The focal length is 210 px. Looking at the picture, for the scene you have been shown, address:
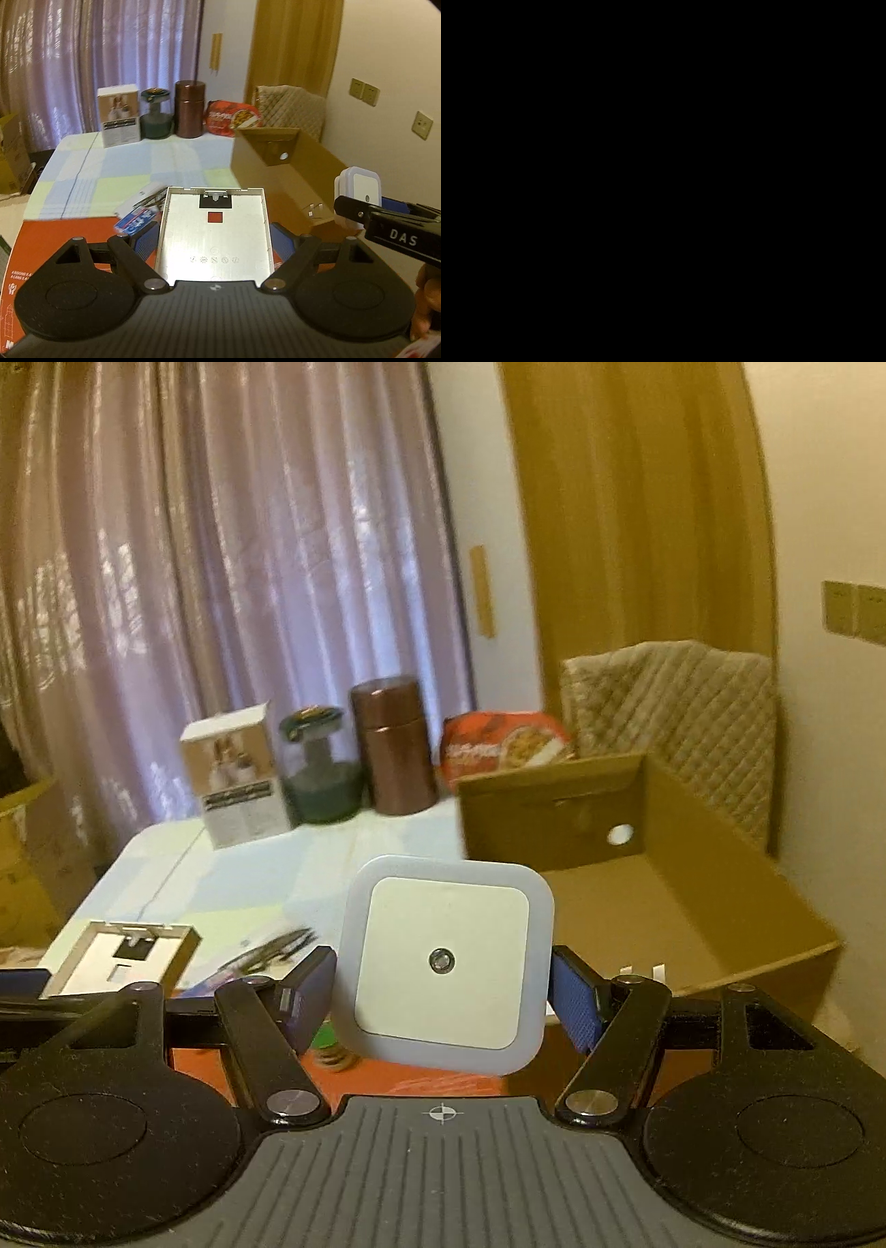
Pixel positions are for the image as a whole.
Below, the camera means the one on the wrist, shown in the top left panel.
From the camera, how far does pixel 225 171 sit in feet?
1.938

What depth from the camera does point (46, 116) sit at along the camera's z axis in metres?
1.190

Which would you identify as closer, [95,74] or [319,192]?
[319,192]

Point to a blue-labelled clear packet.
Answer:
(135, 223)

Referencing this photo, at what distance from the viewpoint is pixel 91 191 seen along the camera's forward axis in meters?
0.458

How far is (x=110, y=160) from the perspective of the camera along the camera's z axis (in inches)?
22.63

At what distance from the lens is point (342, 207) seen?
0.528ft

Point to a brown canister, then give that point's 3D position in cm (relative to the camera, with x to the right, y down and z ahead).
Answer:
(189, 108), at (-8.8, -23.0, 67.6)

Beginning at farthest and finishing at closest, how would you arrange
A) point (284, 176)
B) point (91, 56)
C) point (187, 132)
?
point (91, 56) > point (187, 132) > point (284, 176)

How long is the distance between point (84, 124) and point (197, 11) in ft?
3.969

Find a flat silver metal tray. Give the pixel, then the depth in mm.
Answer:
(214, 234), 154 mm

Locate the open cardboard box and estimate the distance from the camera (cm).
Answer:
(291,170), 62.3 cm

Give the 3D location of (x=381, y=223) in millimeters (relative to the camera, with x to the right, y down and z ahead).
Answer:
(125, 36, 115)

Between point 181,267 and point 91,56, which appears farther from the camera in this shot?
point 91,56

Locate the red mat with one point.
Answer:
[55,231]

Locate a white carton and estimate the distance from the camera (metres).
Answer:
(120,115), 0.591 metres

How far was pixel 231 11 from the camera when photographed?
2.587 ft

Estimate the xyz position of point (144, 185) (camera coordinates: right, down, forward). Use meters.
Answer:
(-0.184, 0.026, 0.506)

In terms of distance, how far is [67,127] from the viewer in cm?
131.6

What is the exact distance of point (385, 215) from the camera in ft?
0.371

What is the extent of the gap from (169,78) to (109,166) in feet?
3.687

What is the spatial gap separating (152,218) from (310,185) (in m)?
0.445

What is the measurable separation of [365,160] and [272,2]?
0.825m
